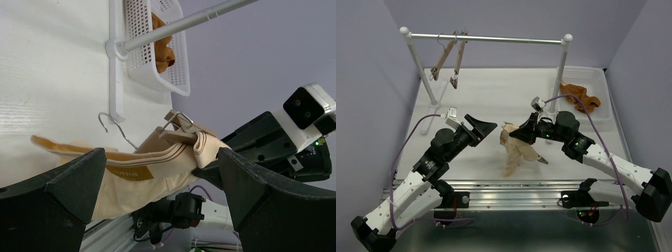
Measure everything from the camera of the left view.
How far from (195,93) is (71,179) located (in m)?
0.777

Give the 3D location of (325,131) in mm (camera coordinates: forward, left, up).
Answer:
(228, -175, -3)

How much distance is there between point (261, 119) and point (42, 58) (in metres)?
0.360

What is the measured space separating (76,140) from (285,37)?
73.4cm

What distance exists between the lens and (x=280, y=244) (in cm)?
7.3

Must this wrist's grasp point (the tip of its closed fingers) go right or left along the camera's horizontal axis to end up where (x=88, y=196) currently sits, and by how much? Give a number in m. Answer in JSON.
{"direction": "left", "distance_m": 0.042}

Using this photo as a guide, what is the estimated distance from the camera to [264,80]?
731 mm

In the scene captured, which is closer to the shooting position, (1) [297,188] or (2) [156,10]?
(1) [297,188]

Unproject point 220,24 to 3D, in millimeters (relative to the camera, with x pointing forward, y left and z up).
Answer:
(793, -197, 405)

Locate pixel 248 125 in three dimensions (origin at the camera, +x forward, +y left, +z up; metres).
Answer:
(0.265, -0.102, 0.004)

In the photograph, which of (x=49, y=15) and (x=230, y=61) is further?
(x=230, y=61)

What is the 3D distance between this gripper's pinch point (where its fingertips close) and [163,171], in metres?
0.047

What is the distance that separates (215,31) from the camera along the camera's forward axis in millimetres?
802

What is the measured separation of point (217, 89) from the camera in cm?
80.5

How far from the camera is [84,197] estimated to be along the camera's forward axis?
0.376 feet

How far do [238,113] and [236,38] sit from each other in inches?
11.07

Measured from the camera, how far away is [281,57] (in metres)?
0.704

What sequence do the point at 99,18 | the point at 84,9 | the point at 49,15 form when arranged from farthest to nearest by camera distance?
the point at 99,18
the point at 84,9
the point at 49,15

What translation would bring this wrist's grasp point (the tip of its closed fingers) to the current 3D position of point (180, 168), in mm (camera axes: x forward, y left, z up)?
(36, -16, -20)

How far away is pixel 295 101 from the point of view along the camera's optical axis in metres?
0.237

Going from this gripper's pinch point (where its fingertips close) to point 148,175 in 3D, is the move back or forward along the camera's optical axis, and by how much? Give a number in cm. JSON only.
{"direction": "forward", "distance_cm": 5.1}

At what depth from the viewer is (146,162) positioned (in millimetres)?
187

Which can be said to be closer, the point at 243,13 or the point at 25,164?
the point at 25,164

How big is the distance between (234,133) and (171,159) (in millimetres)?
141

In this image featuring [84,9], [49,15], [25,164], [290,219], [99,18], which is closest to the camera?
[290,219]

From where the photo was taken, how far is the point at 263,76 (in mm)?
732

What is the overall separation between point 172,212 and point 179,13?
2.182 ft
